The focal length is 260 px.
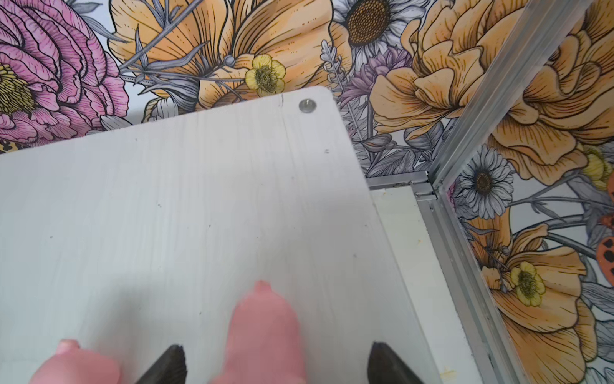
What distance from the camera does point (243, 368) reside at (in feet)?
0.272

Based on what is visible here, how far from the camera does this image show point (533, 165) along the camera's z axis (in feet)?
1.351

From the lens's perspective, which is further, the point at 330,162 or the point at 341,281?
the point at 330,162

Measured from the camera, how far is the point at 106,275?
0.416ft

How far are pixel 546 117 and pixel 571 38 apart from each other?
0.083 m

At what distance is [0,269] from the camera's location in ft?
0.423

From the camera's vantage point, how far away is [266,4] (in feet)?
1.020

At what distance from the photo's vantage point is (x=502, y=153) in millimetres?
465

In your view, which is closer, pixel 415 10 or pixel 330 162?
pixel 330 162

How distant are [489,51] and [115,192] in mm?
492

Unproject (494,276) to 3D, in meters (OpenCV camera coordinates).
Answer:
(0.333, 0.145, 0.498)

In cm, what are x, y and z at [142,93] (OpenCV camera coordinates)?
(-24.4, -13.5, 36.4)

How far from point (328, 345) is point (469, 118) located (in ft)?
1.617

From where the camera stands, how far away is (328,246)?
0.134 metres

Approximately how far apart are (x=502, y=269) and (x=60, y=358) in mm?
584

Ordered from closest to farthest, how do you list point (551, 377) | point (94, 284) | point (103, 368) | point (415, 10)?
1. point (103, 368)
2. point (94, 284)
3. point (415, 10)
4. point (551, 377)

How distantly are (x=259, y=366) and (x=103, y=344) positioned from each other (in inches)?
3.38

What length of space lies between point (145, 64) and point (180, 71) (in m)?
0.045

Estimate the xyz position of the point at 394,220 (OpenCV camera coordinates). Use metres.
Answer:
(0.169, 0.057, 0.533)

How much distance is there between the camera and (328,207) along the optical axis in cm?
14.6

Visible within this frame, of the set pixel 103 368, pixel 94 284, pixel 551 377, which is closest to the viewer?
pixel 103 368

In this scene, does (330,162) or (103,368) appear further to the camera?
(330,162)

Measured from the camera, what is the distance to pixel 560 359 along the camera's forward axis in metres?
0.386
